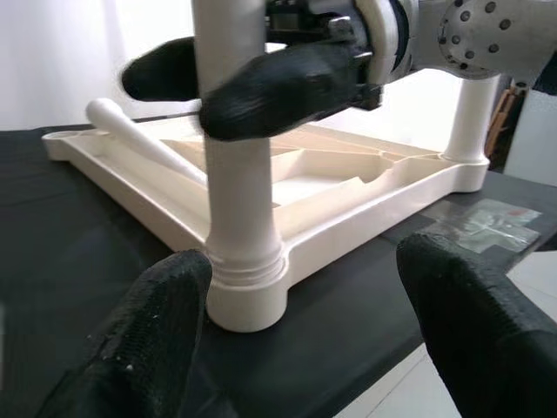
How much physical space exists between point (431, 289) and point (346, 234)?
0.206 metres

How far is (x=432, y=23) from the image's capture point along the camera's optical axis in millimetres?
201

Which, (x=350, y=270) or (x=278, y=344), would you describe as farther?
(x=350, y=270)

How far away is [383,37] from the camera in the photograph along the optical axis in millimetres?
179

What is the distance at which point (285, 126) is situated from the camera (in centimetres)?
13.8

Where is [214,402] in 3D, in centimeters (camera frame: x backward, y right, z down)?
(-18.1, -3.2, 9.8)

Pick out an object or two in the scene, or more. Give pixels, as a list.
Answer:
- crumpled clear bag [487, 219]

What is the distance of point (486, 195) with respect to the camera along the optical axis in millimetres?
437

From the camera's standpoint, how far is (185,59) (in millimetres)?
180

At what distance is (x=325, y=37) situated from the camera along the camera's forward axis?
0.163 metres

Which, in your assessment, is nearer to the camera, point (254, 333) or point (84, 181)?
point (254, 333)

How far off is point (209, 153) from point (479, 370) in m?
0.148

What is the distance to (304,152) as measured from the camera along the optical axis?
45.7 cm

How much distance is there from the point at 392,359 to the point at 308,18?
19.1 cm

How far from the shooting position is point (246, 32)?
0.149 m

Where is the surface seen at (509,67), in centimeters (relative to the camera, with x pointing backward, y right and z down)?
(-19.1, 12.6, -7.8)

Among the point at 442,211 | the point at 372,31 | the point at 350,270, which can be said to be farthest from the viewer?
the point at 442,211

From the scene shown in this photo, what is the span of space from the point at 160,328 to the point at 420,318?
0.203 ft
